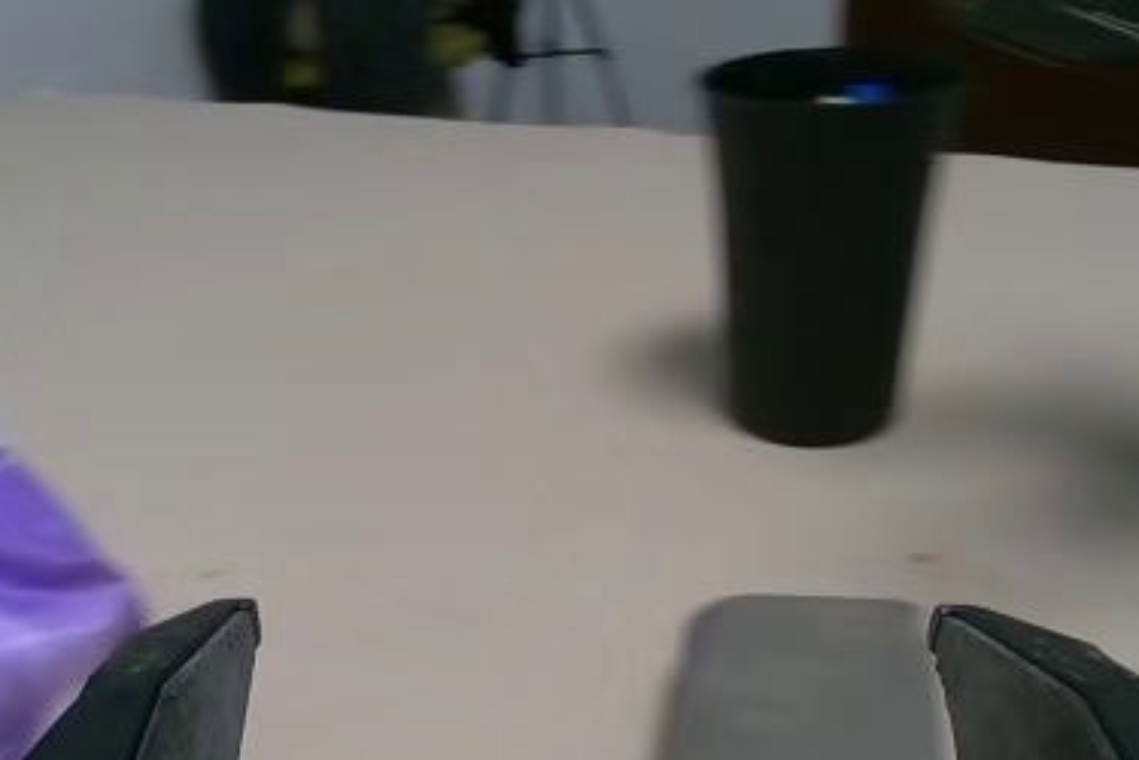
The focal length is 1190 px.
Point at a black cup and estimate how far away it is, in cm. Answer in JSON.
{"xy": [827, 132], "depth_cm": 33.5}
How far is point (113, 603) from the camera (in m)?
0.280
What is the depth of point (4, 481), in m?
0.289
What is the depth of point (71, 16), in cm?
153.6
